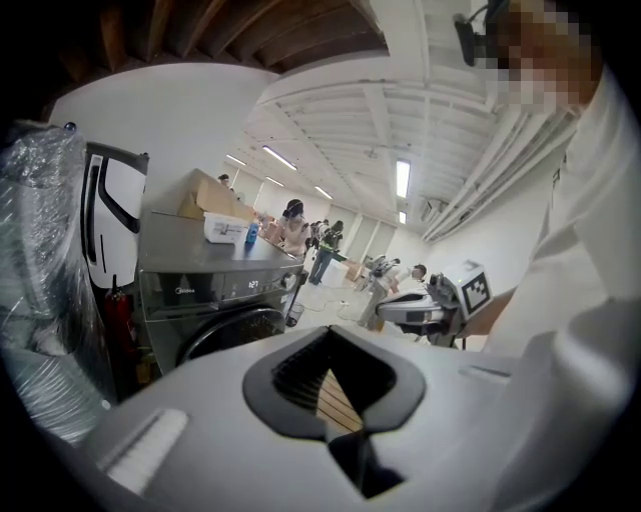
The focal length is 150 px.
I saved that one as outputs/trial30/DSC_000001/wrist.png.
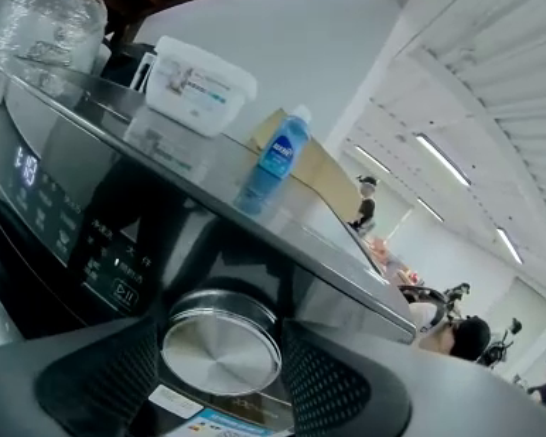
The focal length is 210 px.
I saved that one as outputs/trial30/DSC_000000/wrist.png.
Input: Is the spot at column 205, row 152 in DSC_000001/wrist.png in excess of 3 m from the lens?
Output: No
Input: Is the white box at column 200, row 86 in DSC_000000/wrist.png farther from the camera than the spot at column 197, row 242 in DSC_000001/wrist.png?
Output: No
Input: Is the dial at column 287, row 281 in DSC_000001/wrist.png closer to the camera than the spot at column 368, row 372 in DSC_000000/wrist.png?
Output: No
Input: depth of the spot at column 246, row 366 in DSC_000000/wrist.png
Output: 0.09 m
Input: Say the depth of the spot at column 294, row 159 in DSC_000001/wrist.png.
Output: 3.87 m
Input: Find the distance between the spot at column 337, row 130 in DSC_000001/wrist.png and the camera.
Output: 2.05 m
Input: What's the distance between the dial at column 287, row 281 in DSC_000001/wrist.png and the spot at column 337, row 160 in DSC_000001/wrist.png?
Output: 3.42 m
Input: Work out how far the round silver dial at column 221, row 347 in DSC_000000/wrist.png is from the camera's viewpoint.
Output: 0.09 m
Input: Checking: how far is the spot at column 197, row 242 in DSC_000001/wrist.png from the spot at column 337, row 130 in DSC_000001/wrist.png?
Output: 2.64 m
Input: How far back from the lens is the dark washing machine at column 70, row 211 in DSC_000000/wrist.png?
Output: 0.09 m
